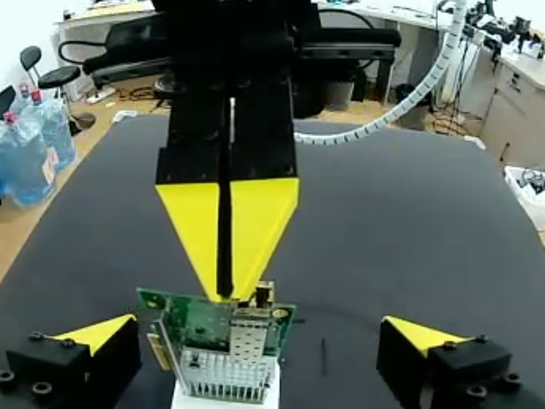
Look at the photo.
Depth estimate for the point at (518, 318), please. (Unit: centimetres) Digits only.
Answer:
27.8
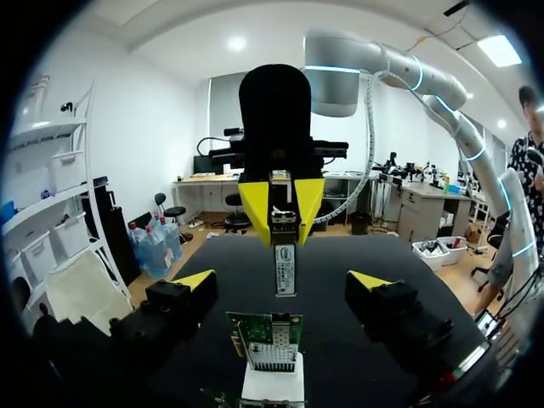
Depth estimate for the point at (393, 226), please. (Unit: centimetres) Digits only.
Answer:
217.8
